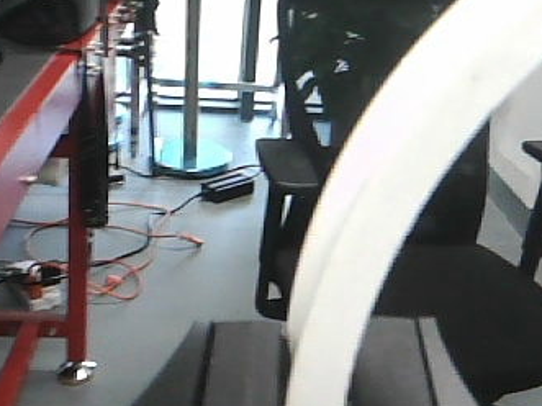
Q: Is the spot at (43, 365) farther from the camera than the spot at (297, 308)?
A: Yes.
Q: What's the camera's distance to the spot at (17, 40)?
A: 1.47 m.
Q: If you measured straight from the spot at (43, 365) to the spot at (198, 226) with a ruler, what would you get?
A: 0.76 m.
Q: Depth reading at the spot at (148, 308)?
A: 2.06 m.
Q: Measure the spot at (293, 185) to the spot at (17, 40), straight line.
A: 0.60 m.
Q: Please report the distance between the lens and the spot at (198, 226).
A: 2.49 m.
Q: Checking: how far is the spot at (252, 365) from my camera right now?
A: 0.09 m.
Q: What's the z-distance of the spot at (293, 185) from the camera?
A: 1.28 m.
